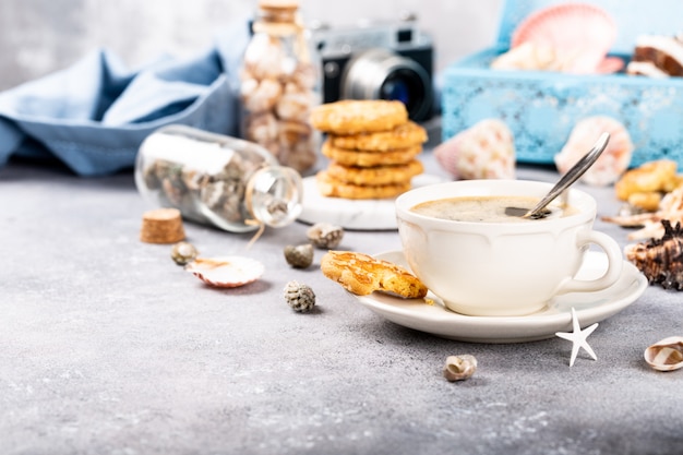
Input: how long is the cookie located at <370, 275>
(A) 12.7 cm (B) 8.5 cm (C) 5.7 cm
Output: C
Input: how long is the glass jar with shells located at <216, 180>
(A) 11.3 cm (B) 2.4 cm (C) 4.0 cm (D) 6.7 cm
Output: A
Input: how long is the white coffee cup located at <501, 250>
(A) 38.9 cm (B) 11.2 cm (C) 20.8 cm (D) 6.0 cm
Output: B
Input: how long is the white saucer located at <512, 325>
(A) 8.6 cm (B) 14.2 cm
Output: B
